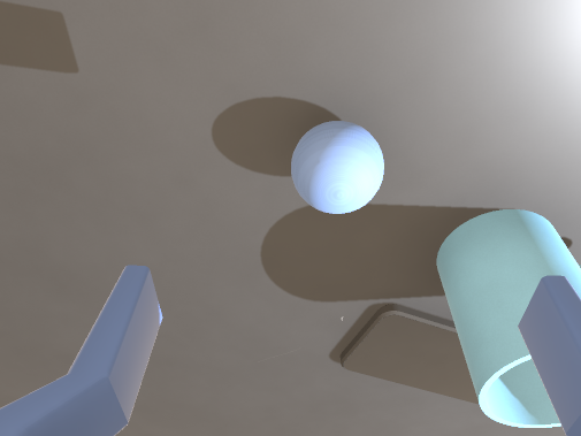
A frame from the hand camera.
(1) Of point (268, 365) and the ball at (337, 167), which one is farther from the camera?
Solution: Point (268, 365) sits farther back.
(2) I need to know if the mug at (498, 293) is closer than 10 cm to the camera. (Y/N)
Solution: N
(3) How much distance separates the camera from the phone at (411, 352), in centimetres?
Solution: Somewhere near 30.0 cm.
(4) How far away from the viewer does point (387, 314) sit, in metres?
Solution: It's roughly 0.277 m from the lens.
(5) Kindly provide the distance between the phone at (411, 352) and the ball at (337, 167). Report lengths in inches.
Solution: 6.9 in
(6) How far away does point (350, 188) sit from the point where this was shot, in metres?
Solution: Roughly 0.180 m.
